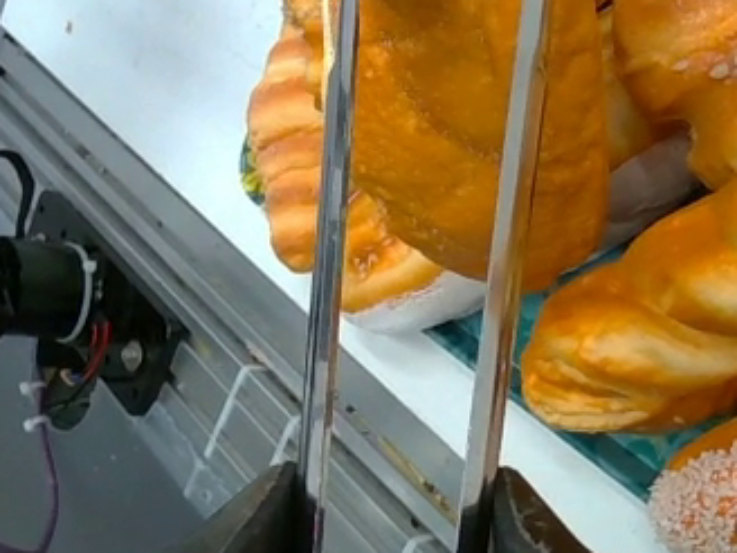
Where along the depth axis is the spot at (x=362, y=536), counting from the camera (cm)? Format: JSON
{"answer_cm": 42.0}
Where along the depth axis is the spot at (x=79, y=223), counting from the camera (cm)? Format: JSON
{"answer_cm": 62.8}
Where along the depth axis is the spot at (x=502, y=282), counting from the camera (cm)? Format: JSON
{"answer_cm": 15.0}
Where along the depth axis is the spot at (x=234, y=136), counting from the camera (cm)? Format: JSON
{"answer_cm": 52.1}
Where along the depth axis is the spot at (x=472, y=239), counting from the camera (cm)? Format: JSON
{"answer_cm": 24.1}
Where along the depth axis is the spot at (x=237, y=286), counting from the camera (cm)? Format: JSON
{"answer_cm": 51.5}
